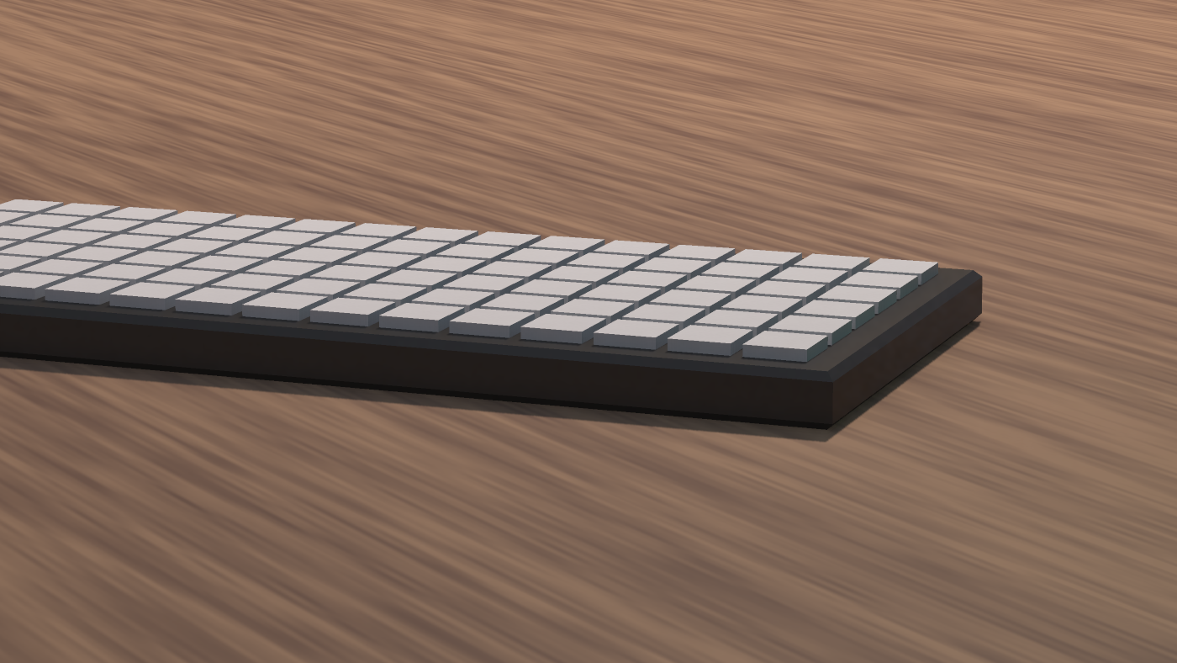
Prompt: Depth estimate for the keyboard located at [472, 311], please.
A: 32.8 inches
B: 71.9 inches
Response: A

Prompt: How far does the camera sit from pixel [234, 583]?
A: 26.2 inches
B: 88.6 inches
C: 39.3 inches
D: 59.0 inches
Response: A

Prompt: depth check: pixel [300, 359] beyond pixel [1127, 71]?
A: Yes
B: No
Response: B

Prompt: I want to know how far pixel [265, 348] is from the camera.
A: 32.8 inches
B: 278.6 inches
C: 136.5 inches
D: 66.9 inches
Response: A

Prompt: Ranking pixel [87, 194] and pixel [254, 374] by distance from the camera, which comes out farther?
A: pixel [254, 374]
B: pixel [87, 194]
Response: B

